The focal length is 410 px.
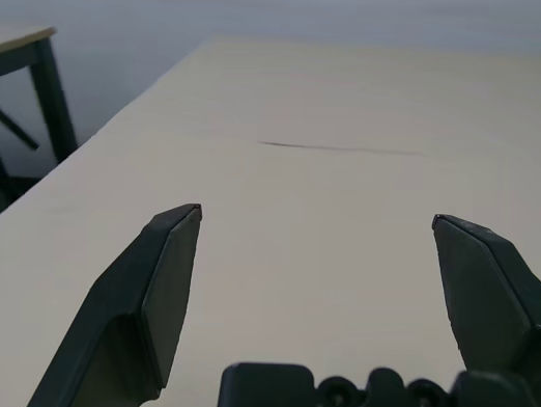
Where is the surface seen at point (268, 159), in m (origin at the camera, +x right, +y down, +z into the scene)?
(-0.001, -0.045, 0.421)

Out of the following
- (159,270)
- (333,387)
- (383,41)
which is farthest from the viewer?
(383,41)

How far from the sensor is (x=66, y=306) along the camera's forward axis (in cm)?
24.8

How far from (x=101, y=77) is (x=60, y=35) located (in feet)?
0.516

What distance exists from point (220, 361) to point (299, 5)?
955mm

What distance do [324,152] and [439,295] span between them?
0.219 metres

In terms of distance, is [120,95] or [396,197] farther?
[120,95]

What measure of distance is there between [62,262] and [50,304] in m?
0.042

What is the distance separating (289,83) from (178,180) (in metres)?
0.328

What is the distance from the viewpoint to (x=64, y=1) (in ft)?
3.936

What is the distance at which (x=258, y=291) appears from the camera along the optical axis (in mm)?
256

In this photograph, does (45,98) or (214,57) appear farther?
(45,98)

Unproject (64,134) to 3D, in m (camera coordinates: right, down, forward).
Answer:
(-0.542, -0.182, 1.104)

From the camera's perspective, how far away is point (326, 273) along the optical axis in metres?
0.270

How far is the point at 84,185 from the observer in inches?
14.85

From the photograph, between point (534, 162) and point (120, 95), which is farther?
point (120, 95)

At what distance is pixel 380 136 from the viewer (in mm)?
461

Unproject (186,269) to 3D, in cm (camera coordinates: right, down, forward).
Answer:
(-2.2, 1.8, 11.0)

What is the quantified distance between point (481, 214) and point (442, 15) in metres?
0.736

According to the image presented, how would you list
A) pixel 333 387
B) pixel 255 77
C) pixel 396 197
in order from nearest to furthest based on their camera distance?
1. pixel 333 387
2. pixel 396 197
3. pixel 255 77

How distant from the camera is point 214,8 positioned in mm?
1066

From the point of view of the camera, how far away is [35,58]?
0.996 metres

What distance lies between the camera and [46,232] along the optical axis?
317 millimetres
